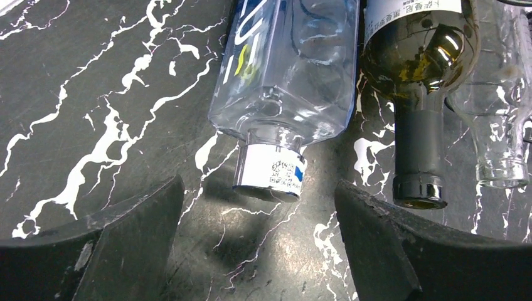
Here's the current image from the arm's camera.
Horizontal side of the bottle seen at 283,98 where the fingertips appear: left
For the bottle seen at 283,98 versus the white label seen at 274,166 in the camera frame, the vertical direction is up.
